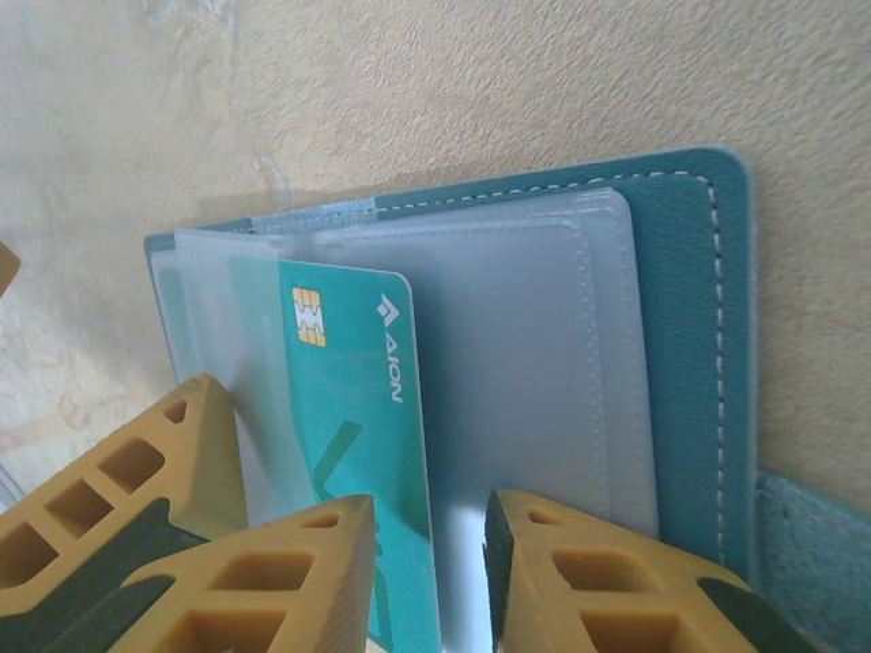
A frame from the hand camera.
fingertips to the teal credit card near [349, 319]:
38 millimetres
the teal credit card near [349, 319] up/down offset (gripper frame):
30 millimetres up
